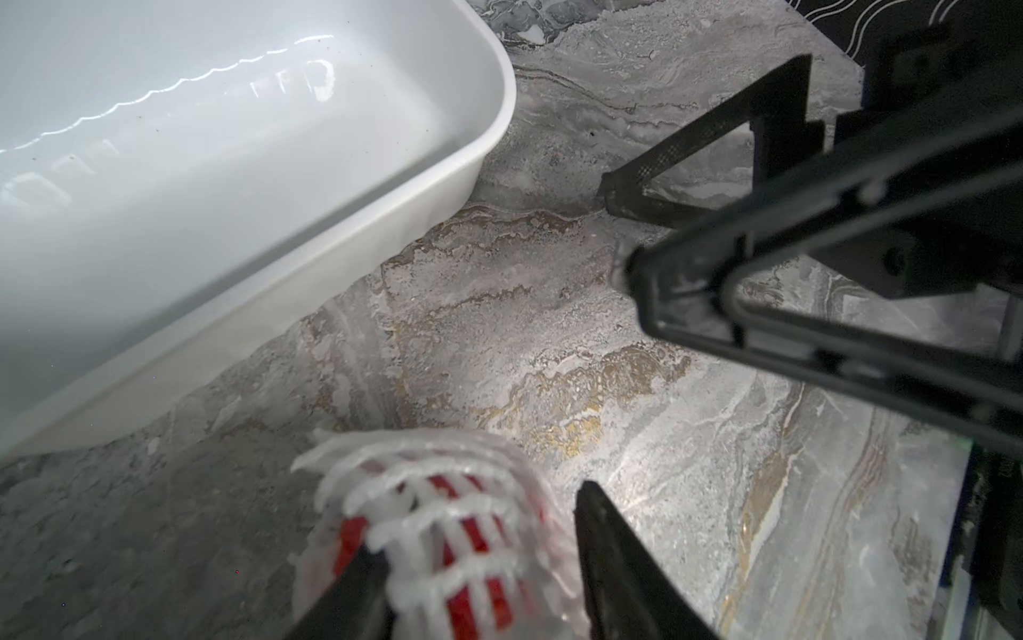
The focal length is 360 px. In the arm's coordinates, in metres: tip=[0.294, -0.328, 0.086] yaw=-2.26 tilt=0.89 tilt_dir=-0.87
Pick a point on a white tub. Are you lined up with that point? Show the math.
White tub: at (236, 148)
Where the gripper would land, going straight down: (468, 490)
Offset right in the image ≈ -0.126 m
Offset up in the image ≈ 0.149 m
Image right, in the arm's axes = (cos(yaw), sin(yaw)) = (cos(-2.26), sin(-2.26)) = (-0.636, -0.772)
Image up, in the arm's axes = (-sin(yaw), cos(yaw)) = (0.772, -0.636)
Move = offset right · image right + offset up · image up = -0.126 · (-0.636, -0.772) + 0.149 · (0.772, -0.636) = (0.195, 0.003) m
New position = tip + move = (0.294, -0.328) + (0.195, 0.003) = (0.489, -0.325) m
Distance to move = √(0.195² + 0.003²) = 0.195 m
Lined up (within 0.02 m)? 0.195 ≥ 0.02, so no
